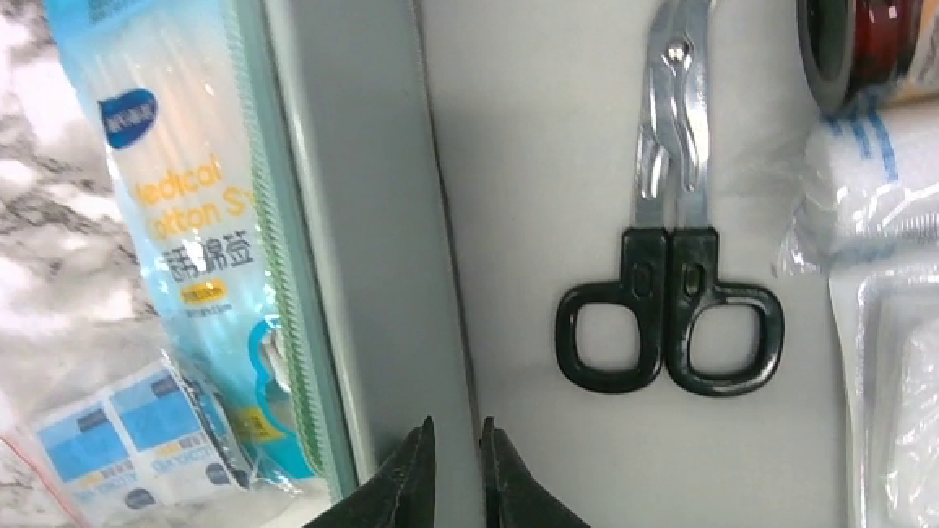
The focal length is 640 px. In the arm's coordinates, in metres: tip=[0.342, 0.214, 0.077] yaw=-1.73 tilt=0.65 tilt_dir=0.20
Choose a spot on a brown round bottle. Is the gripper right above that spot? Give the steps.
Brown round bottle: pixel (894, 30)
Going straight down, the gripper lands at: (510, 371)
Offset right in the picture ≈ 0.083 m
Offset up in the picture ≈ 0.085 m
Picture right, in the arm's axes = (cos(yaw), sin(yaw)) = (cos(-1.73), sin(-1.73)) = (-0.159, -0.987)
Picture up, in the arm's axes = (-sin(yaw), cos(yaw)) = (0.987, -0.159)
Move = offset right × picture right + offset up × picture up = 0.083 × (-0.159, -0.987) + 0.085 × (0.987, -0.159) = (0.071, -0.095) m
New position = tip + move = (0.342, 0.214) + (0.071, -0.095) = (0.413, 0.119) m
Distance to move = √(0.071² + (-0.095)²) = 0.119 m
Lined up (within 0.02 m)? 0.119 ≥ 0.02, so no
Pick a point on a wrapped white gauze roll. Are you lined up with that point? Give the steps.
Wrapped white gauze roll: pixel (902, 192)
Going straight down, the gripper lands at: (510, 371)
Offset right in the picture ≈ 0.092 m
Offset up in the picture ≈ 0.056 m
Picture right, in the arm's axes = (cos(yaw), sin(yaw)) = (cos(-1.73), sin(-1.73)) = (-0.159, -0.987)
Picture up, in the arm's axes = (-sin(yaw), cos(yaw)) = (0.987, -0.159)
Move = offset right × picture right + offset up × picture up = 0.092 × (-0.159, -0.987) + 0.056 × (0.987, -0.159) = (0.041, -0.100) m
New position = tip + move = (0.342, 0.214) + (0.041, -0.100) = (0.383, 0.114) m
Distance to move = √(0.041² + (-0.100)²) = 0.108 m
Lined up (within 0.02 m)? 0.108 ≥ 0.02, so no
